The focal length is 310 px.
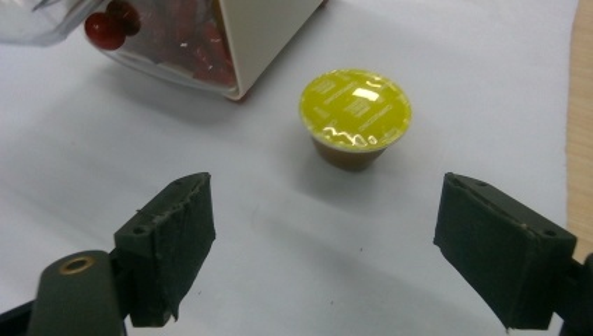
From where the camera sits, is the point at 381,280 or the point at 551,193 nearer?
the point at 381,280

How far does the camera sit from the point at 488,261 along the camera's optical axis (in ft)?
0.239

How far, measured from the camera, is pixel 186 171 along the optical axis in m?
0.171

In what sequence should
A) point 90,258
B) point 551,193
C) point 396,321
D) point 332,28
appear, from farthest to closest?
point 332,28 → point 551,193 → point 396,321 → point 90,258

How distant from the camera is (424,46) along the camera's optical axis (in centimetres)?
22.6

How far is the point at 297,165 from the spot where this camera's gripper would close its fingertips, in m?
0.060

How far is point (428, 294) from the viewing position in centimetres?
13.6

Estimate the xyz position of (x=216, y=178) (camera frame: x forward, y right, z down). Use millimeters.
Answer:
(168, -44, 6)

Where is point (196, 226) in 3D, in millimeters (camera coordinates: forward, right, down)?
(81, -27, 16)

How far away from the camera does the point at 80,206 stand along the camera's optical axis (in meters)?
0.161

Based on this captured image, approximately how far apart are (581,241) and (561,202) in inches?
0.82

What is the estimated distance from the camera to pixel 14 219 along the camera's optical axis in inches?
6.20

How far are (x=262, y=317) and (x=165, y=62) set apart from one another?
144mm

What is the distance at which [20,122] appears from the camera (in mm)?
192

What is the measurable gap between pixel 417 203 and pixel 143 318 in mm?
135

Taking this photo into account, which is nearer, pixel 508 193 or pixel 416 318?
pixel 416 318

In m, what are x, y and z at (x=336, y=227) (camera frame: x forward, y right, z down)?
(0.152, 0.020, 0.030)

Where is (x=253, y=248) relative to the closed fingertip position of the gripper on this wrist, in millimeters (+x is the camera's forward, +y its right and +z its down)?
(35, -29, 33)

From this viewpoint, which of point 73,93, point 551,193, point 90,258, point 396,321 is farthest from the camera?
point 73,93

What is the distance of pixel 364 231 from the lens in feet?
0.496

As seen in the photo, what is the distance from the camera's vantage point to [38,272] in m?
0.143

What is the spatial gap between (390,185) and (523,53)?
0.158 metres

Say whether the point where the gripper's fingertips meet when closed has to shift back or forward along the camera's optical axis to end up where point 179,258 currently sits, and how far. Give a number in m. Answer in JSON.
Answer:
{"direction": "back", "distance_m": 0.040}

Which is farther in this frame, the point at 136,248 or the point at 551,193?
the point at 551,193

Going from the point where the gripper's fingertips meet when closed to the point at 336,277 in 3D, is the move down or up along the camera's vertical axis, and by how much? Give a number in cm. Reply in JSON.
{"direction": "down", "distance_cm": 4.4}

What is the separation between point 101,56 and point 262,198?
6.87 inches

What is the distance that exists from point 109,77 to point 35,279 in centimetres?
13.7
